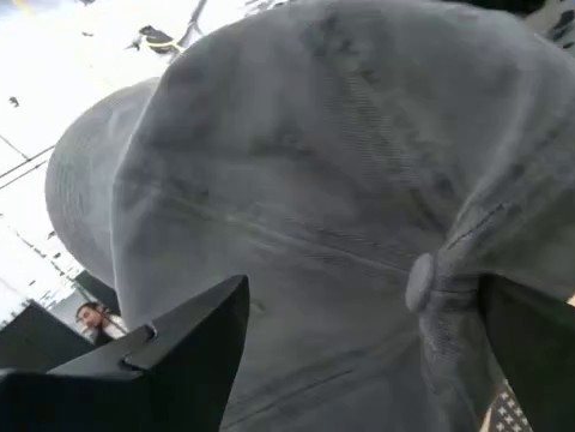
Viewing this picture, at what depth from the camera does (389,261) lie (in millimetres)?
116

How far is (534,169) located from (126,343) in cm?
10.3

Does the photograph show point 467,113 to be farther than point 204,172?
No

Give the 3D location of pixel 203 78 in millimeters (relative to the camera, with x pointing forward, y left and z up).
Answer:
(132, 27, 45)

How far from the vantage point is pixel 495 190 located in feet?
0.319

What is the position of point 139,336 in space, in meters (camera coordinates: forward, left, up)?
(0.072, 0.026, -0.022)

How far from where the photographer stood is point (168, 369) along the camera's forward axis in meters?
0.066

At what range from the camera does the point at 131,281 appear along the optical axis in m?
0.141

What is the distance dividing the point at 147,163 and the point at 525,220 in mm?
120

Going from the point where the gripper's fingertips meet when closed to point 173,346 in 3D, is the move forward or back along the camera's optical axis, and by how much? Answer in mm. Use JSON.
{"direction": "back", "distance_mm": 39}

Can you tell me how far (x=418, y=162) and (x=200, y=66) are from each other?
78 mm

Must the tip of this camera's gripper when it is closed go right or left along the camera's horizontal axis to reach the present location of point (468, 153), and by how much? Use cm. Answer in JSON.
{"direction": "right", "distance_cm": 3.0}

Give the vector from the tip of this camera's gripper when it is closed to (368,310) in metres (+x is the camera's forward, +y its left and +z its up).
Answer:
(0.011, -0.004, -0.009)

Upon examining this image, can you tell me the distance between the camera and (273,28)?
121mm

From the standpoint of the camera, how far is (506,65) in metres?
0.101

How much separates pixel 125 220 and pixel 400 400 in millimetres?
108

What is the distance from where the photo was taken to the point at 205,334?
7.9 centimetres

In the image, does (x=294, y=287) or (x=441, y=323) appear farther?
(x=294, y=287)

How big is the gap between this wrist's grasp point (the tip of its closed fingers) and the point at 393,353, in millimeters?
26

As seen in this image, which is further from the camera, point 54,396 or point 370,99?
point 370,99

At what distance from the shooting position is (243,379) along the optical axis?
0.124 meters

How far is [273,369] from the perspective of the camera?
0.402 feet

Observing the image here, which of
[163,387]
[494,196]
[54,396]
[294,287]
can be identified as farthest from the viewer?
[294,287]

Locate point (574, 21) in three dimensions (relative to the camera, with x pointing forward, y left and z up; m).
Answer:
(0.976, -0.779, 0.530)

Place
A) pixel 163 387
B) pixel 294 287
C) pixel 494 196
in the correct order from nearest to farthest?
1. pixel 163 387
2. pixel 494 196
3. pixel 294 287

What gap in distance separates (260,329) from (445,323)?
57 millimetres
